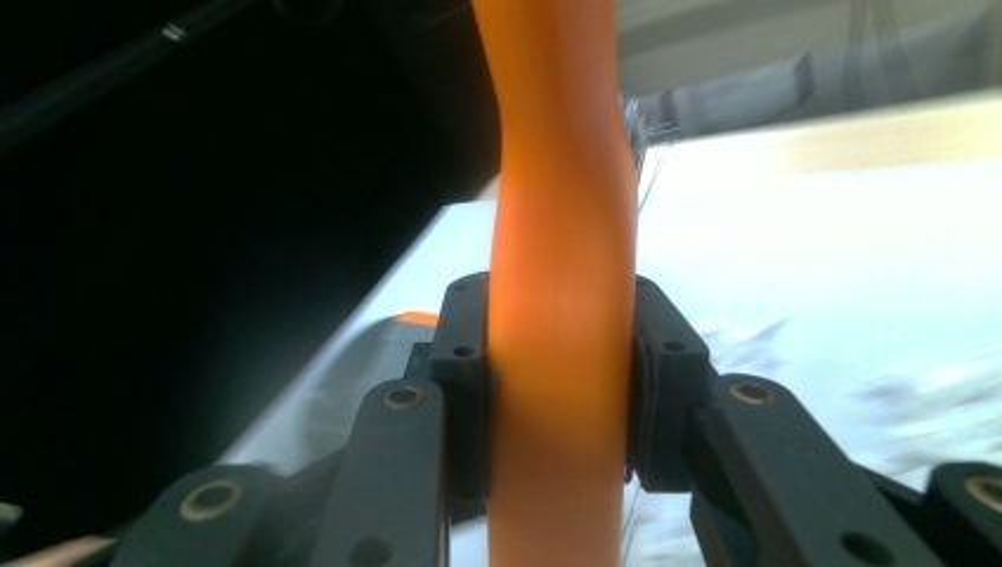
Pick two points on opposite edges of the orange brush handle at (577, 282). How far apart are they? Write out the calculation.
Real span: about 2.3 cm
Endpoints: (490, 284), (632, 281)
Apparent span = sqrt((632 - 490)^2 + (284 - 281)^2) = 142 px
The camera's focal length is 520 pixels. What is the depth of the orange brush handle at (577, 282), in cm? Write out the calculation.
Distance = focal length * real span / apparent span = 520 * 2.3 / 142 = 8.4 cm
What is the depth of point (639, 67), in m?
1.465
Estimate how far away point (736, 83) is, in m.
1.808
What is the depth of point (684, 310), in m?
0.309
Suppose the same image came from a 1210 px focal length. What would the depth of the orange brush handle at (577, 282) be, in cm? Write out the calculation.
Distance = focal length * real span / apparent span = 1210 * 2.3 / 142 = 19.6 cm
